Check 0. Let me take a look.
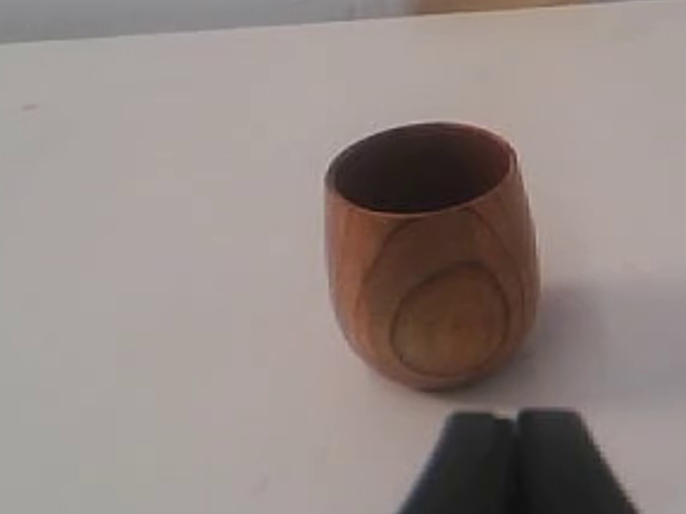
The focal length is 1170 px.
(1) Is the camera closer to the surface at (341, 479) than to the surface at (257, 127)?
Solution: Yes
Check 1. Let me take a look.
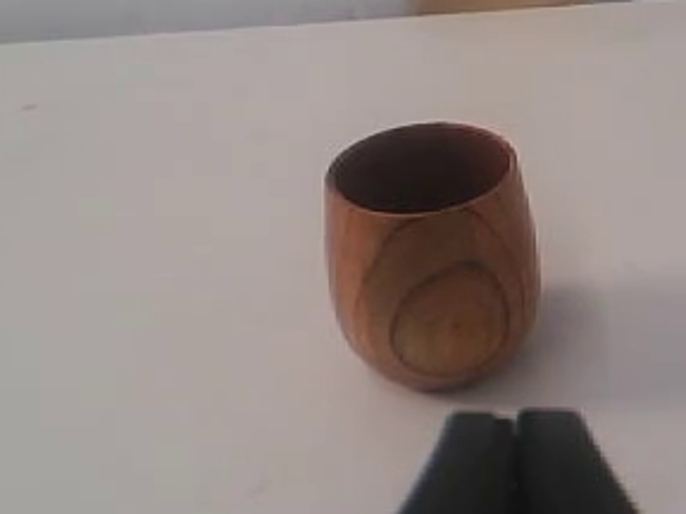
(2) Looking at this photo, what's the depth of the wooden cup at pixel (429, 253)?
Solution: The wooden cup at pixel (429, 253) sits about 37.3 cm away.
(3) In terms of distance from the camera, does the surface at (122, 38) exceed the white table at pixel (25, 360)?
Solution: Yes
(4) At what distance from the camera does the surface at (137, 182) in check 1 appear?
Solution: That's 57.2 cm.
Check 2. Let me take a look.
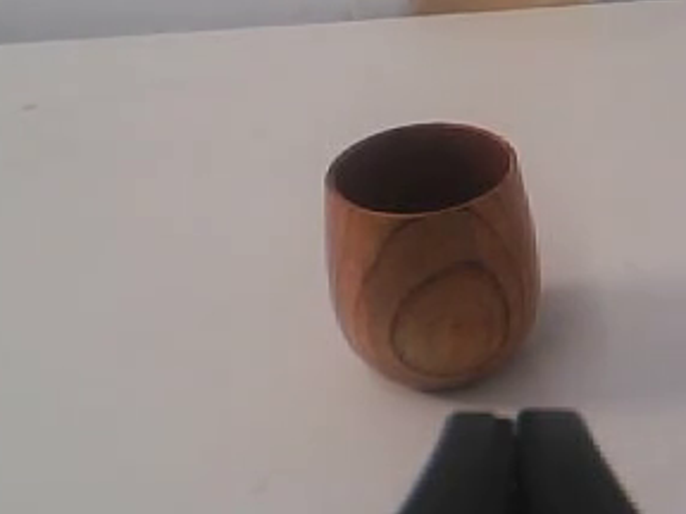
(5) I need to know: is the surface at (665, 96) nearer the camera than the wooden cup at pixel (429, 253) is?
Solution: No
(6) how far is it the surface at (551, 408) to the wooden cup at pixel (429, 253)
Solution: About 7.0 cm, straight-line.
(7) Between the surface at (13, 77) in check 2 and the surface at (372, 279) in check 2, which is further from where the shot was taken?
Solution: The farther one is the surface at (13, 77) in check 2.
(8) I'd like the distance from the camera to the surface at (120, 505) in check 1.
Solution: The depth is 39.1 cm.
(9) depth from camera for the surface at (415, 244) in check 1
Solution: Depth: 37.2 cm.
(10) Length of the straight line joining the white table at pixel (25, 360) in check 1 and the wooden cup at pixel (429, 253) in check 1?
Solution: Roughly 17.4 cm.
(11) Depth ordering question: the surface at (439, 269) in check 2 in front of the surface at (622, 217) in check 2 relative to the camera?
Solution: Yes
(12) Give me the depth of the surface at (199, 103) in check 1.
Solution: Around 63.9 cm.
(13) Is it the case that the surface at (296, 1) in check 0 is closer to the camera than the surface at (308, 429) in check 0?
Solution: No
